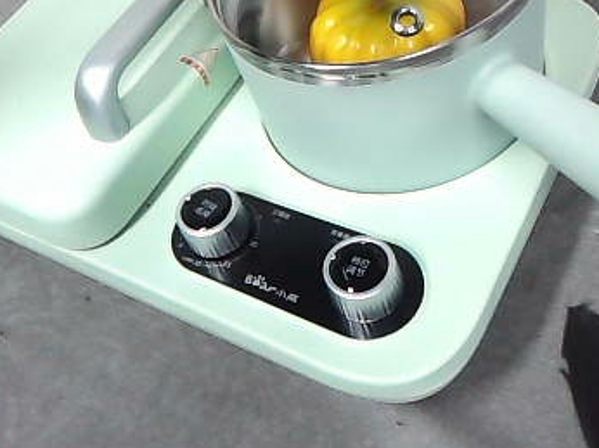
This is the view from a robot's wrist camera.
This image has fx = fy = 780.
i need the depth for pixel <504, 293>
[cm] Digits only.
40.4
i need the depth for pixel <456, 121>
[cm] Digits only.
34.9
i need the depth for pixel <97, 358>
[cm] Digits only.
43.7
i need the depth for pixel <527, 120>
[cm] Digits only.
32.1
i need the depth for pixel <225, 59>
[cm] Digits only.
44.1
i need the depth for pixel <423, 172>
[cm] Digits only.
37.2
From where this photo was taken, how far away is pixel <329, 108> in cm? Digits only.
34.3
